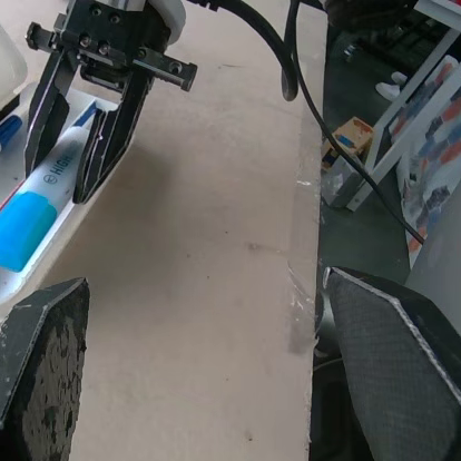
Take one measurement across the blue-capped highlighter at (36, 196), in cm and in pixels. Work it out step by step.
Physical size ≈ 2.3 cm
Edge pixels: (21, 186), (59, 211)
Size in the image = √((59 - 21)² + (211 - 186)²) = 45 px
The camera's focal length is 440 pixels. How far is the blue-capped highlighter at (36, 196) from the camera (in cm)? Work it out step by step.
Distance = focal length · physical size / size in the image = 440 · 2.3 / 45 = 22.5 cm
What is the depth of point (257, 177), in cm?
34.6
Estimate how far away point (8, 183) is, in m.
0.268
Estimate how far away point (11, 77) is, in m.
0.297
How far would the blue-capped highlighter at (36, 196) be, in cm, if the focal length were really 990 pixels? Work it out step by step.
Distance = focal length · physical size / size in the image = 990 · 2.3 / 45 = 50.6 cm
